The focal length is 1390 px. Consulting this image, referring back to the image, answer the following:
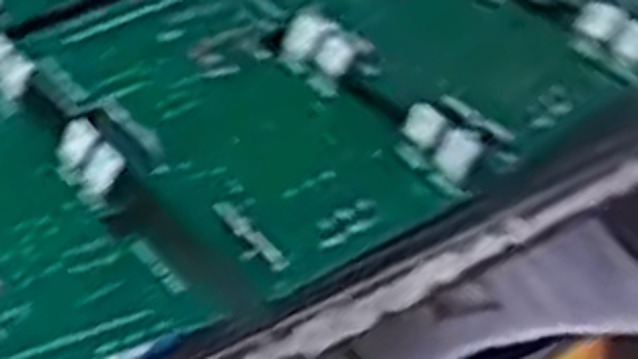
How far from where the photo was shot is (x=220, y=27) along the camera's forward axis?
79.6 centimetres

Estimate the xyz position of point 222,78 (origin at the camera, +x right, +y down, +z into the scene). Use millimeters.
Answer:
(-52, -54, 750)

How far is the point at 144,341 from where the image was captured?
588 millimetres

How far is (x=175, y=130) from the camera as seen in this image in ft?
2.319

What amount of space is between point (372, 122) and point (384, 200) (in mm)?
61

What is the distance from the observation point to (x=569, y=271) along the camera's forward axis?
100.7cm

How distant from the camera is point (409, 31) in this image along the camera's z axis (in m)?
0.874

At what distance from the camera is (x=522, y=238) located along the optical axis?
2.486ft

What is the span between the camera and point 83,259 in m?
0.637

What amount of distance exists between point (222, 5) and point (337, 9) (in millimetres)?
87

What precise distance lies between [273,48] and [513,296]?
287 mm

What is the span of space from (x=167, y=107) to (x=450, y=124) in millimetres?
145

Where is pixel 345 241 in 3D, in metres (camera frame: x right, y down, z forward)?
(0.012, 0.029, 0.670)

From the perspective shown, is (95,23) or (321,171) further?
(95,23)

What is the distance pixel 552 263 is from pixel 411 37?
22.5cm

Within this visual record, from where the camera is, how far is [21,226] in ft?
2.101

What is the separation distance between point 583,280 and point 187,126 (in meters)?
0.405

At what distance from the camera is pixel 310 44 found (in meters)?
0.762

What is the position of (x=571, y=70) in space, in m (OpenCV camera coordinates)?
(0.149, -0.065, 0.844)
